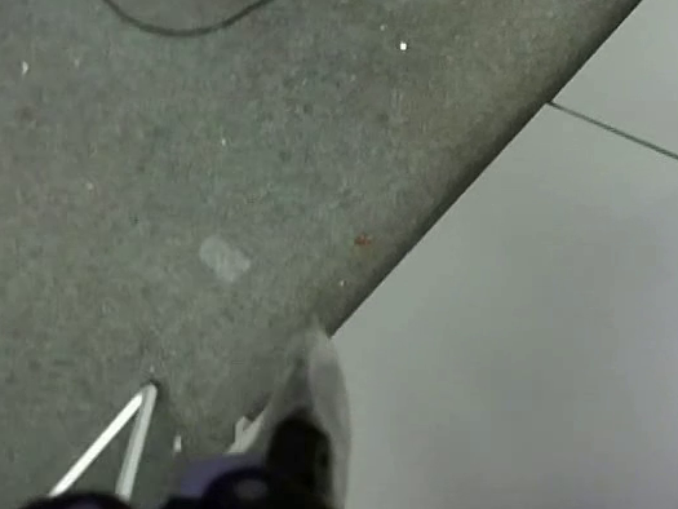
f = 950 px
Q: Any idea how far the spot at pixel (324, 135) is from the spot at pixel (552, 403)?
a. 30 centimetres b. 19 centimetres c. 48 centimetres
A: c. 48 centimetres
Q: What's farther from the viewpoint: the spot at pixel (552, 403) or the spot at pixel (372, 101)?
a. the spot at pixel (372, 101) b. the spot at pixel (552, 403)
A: a. the spot at pixel (372, 101)
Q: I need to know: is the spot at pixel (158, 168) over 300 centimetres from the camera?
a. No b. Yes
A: a. No
